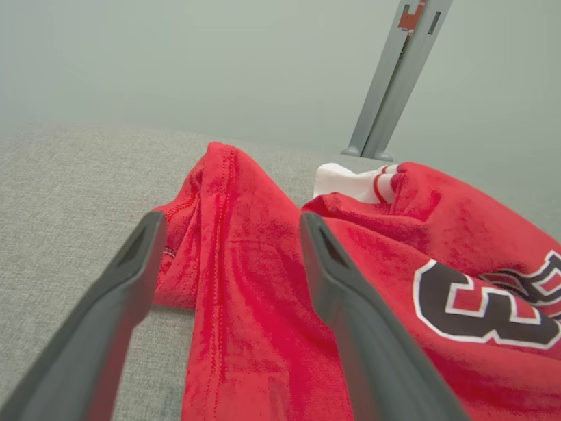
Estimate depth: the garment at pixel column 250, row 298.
0.180 metres
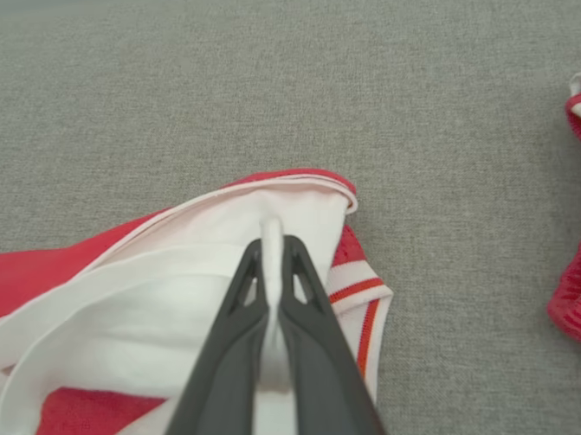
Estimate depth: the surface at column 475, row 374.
0.158 metres
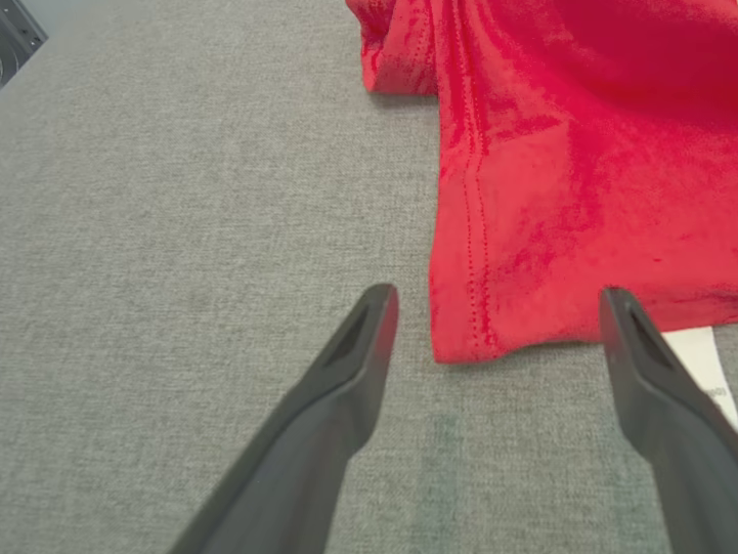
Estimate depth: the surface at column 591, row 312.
0.137 metres
